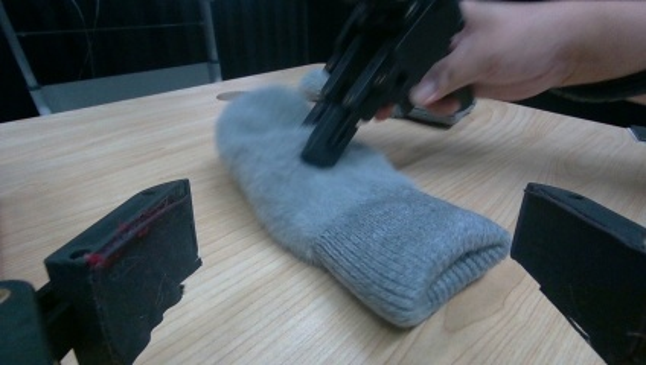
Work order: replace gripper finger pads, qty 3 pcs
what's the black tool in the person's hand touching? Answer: Its tip is on top of the grey fuzzy fabric item.
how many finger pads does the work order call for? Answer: 3 pcs
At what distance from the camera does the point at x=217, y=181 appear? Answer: 10.2 inches.
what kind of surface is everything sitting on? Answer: It's a light wood-grain tabletop.
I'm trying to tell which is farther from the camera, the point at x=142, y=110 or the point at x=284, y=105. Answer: The point at x=142, y=110.
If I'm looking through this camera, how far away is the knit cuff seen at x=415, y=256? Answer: 5.6 inches.
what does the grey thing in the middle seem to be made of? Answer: It looks like a soft, fuzzy knit fabric.
